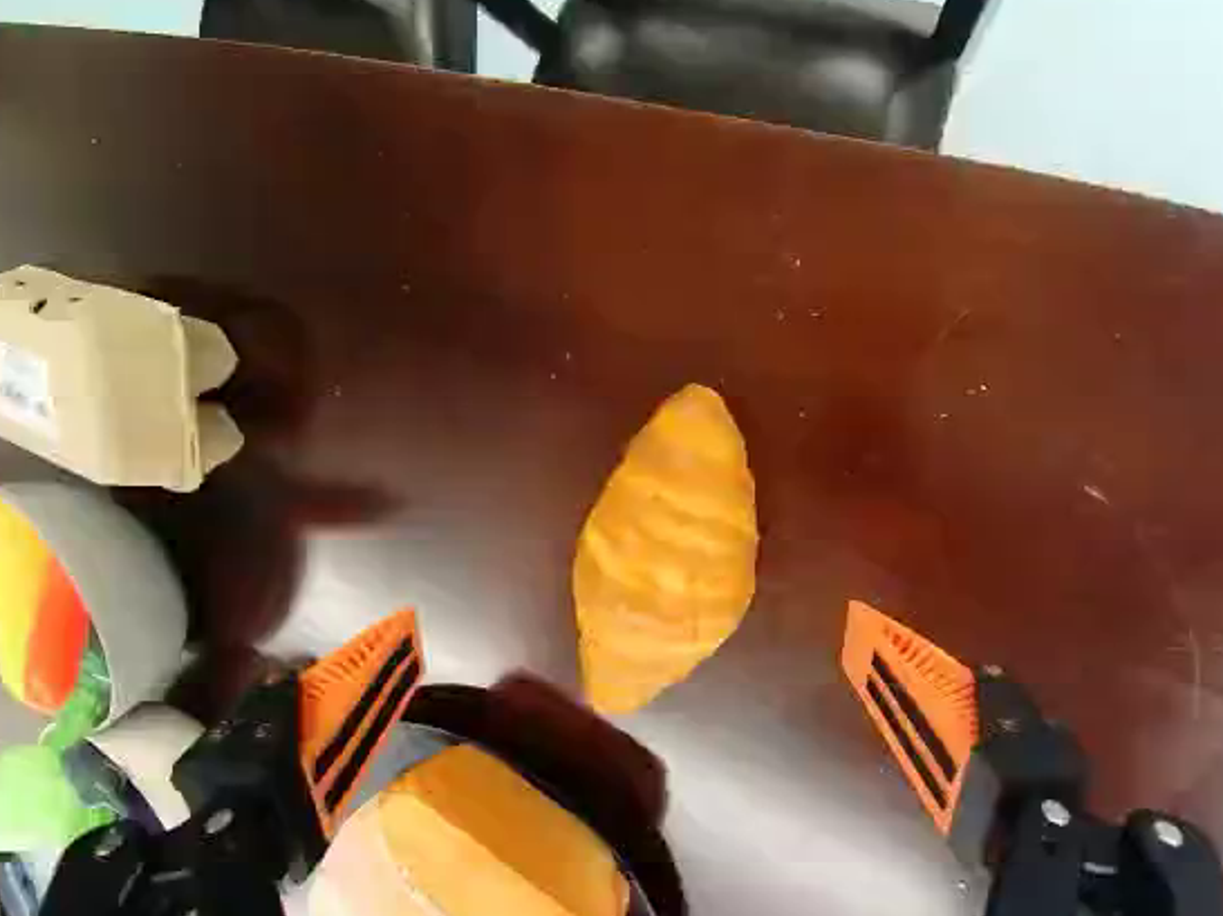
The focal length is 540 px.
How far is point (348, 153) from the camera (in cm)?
23.4
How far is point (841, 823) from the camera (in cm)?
24.0
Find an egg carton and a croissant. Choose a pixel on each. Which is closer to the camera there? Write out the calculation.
Egg carton: pixel (99, 379), depth ≈ 24.0 cm
Croissant: pixel (668, 547), depth ≈ 18.6 cm
Comparison: 18.6 < 24.0
Closer to the camera: croissant
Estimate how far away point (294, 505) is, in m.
0.31
